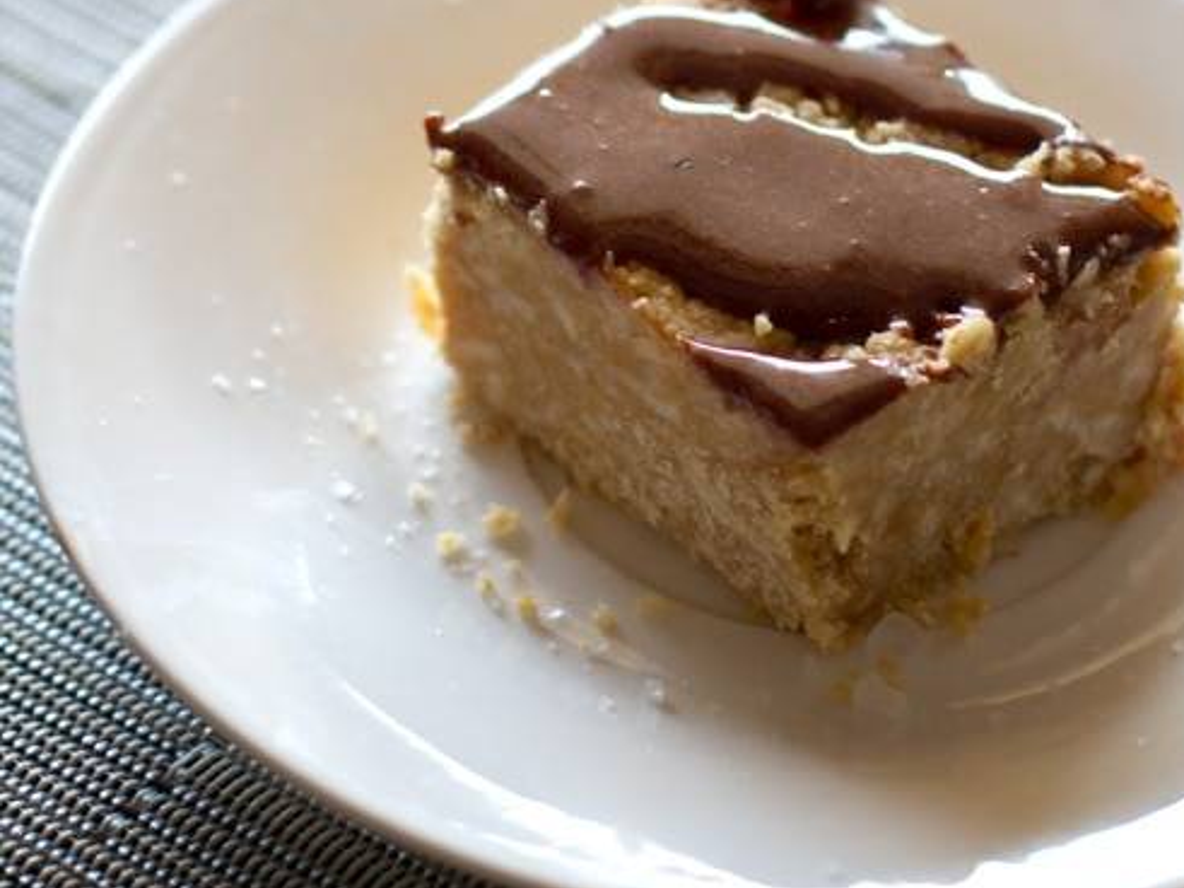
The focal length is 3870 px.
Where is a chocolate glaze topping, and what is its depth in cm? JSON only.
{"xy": [796, 172], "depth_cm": 36.5}
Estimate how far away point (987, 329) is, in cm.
35.2
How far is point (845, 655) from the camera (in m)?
0.362
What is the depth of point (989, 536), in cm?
37.0
